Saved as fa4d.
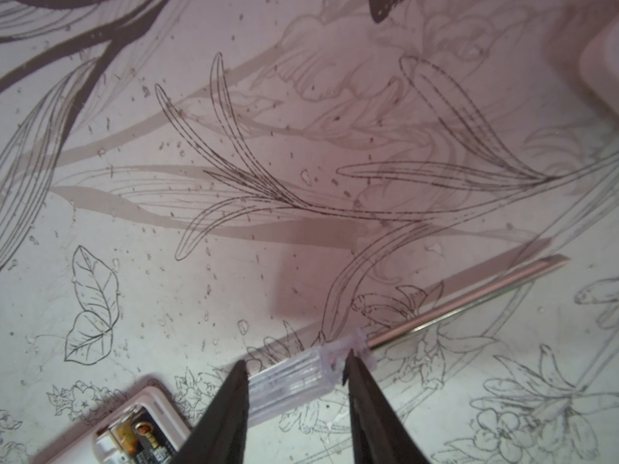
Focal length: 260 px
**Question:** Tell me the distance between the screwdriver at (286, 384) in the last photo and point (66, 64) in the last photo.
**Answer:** I'd say 16.9 cm.

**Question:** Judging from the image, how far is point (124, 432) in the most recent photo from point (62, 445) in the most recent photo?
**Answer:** About 7.5 cm, straight-line.

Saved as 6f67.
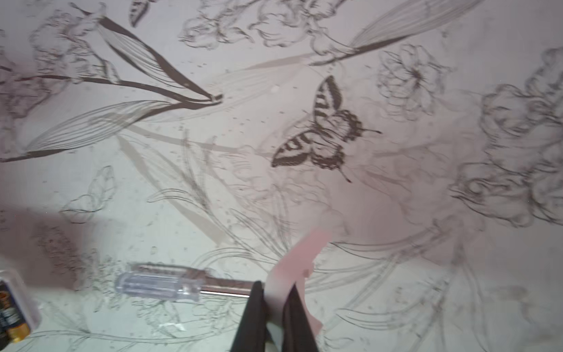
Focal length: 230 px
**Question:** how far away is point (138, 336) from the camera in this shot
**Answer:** About 19.4 cm from the camera.

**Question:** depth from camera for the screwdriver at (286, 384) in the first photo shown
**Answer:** Around 11.3 cm.

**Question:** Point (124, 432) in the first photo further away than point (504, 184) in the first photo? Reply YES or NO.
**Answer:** YES.

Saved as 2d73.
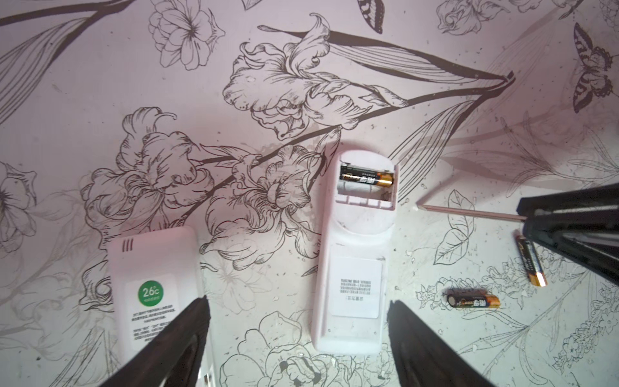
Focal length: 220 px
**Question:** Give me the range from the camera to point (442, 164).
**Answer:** It's about 20.0 cm away.

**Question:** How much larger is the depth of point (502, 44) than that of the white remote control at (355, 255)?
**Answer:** Point (502, 44) is farther by 4.8 cm.

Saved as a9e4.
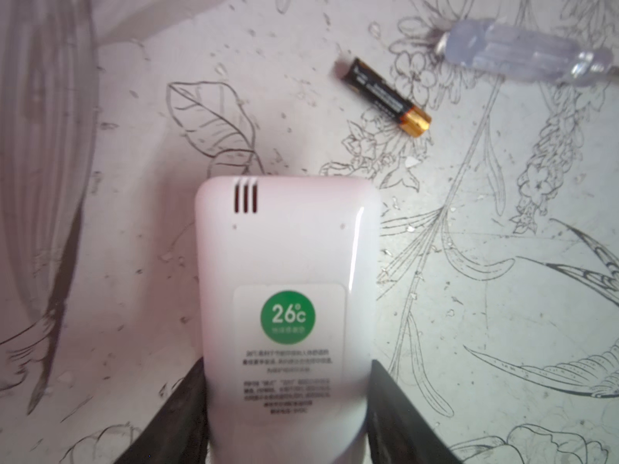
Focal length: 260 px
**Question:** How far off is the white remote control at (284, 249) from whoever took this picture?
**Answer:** Its depth is about 7.2 cm.

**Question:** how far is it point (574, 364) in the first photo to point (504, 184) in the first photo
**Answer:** Around 6.6 cm, point to point.

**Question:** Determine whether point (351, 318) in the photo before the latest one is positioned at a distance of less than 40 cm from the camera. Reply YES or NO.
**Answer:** YES.

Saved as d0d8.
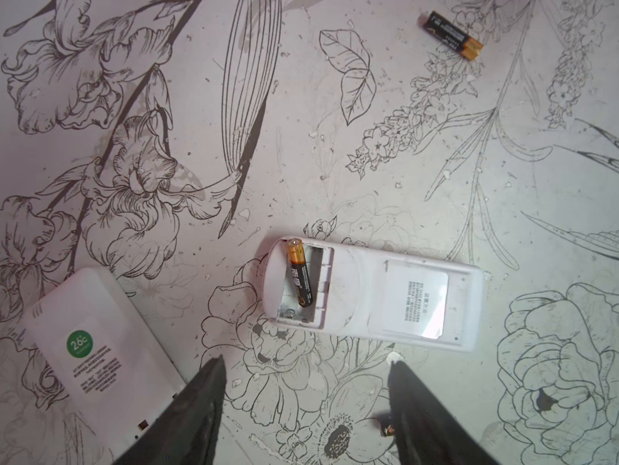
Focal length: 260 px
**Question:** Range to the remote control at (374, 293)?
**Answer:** 17.4 cm or so.

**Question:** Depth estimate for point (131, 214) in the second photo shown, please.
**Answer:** Point (131, 214) in the second photo shown sits about 21.2 cm away.

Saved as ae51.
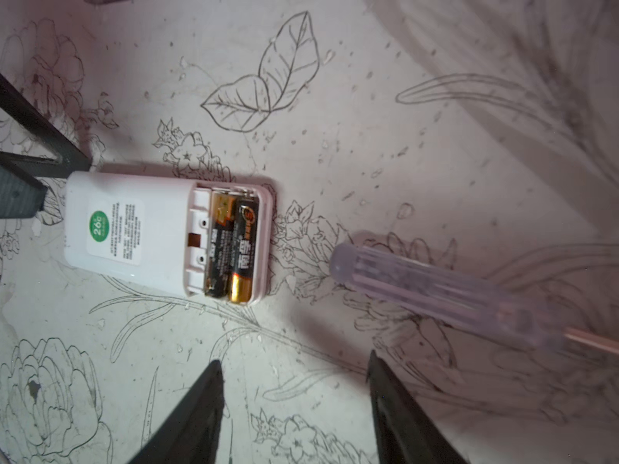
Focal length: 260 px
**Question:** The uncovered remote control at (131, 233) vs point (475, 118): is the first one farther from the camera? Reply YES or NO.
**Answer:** YES.

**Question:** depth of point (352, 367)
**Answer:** Roughly 11.7 cm from the viewpoint.

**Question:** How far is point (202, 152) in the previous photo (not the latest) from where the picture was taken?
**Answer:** Close to 18.1 cm.

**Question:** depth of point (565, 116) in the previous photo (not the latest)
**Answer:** About 19.7 cm from the camera.

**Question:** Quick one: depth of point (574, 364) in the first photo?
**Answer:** That's 10.0 cm.

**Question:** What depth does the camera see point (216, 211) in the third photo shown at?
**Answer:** 17.0 cm, roughly.

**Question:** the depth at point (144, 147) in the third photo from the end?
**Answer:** The camera is 10.7 cm from point (144, 147) in the third photo from the end.

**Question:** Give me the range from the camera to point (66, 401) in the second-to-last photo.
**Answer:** Around 17.7 cm.

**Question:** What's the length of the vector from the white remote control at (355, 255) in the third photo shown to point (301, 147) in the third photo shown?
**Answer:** Roughly 9.2 cm in a straight line.

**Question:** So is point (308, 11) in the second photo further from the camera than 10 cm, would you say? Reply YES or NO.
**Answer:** YES.

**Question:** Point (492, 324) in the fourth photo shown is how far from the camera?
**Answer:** 15.4 cm from the camera.

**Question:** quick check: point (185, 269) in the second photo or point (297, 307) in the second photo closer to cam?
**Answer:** Looks like point (297, 307) in the second photo.

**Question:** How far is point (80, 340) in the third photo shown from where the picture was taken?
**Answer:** That's 15.3 cm.

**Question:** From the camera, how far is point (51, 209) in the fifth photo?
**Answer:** Around 17.6 cm.

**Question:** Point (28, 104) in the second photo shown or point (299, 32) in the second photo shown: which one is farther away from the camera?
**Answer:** Point (28, 104) in the second photo shown sits farther back.

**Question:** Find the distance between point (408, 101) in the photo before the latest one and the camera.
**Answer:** Roughly 19.0 cm.

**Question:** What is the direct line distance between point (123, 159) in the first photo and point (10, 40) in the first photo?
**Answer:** 8.0 cm

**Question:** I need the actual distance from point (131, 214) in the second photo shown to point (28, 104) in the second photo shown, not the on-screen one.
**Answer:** About 19.5 cm.

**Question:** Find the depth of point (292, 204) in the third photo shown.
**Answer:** Point (292, 204) in the third photo shown sits about 17.9 cm away.

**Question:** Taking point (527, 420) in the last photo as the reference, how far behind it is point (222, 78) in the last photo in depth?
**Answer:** Roughly 3.0 cm.

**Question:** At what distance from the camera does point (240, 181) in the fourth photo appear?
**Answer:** That's 7.1 cm.

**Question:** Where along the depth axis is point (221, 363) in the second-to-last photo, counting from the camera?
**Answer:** Estimated at 9.5 cm.

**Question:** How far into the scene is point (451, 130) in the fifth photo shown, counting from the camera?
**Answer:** Around 19.2 cm.

